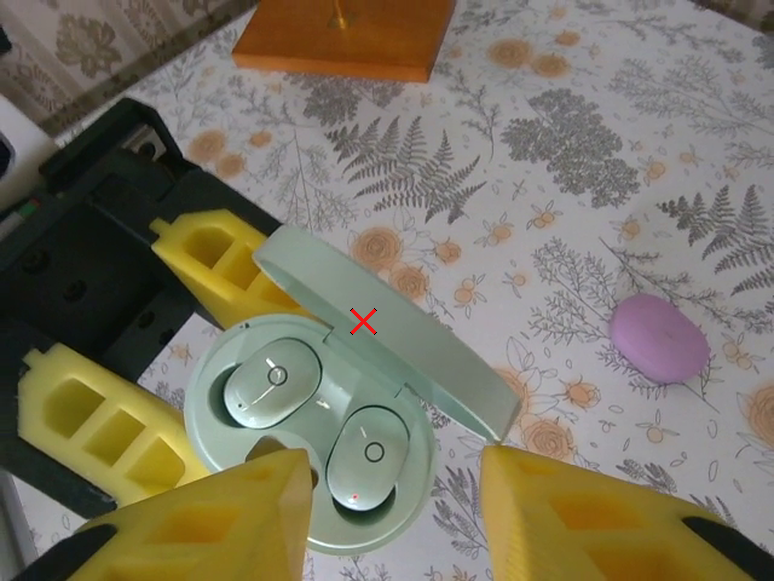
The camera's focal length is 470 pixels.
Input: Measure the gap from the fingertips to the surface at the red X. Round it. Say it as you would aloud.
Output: Three centimetres
